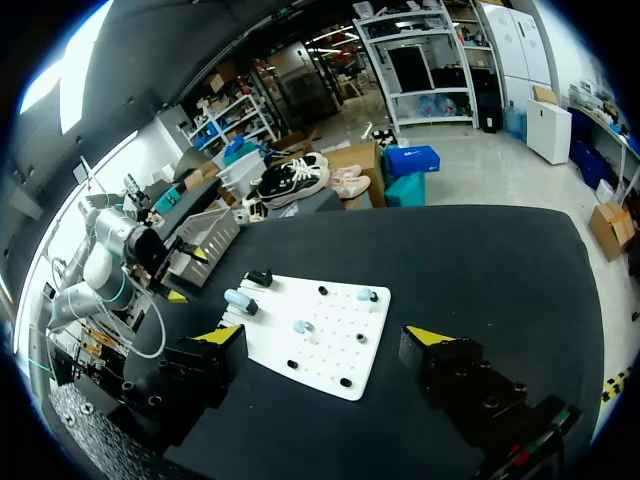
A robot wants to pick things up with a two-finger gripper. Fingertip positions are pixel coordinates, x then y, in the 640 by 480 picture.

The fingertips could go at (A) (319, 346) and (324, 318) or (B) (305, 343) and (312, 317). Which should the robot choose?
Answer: B

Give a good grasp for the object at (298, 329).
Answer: [[301, 345], [311, 315]]

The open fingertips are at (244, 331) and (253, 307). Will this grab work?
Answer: No

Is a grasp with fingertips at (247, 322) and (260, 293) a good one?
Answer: Yes

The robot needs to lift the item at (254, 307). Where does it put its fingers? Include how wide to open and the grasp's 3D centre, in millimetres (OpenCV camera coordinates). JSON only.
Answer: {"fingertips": [[239, 316], [250, 294]], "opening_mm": 46, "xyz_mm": [-139, 95, 345]}

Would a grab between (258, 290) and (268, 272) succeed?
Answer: Yes

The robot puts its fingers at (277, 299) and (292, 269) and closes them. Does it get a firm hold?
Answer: No

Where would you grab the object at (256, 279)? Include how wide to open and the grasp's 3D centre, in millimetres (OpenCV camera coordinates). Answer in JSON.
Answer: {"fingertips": [[258, 293], [272, 271]], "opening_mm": 50, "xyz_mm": [-108, 57, 378]}

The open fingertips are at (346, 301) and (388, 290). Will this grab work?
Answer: Yes

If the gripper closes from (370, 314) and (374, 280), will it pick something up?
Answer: Yes

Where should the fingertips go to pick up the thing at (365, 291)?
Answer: [[366, 308], [369, 285]]

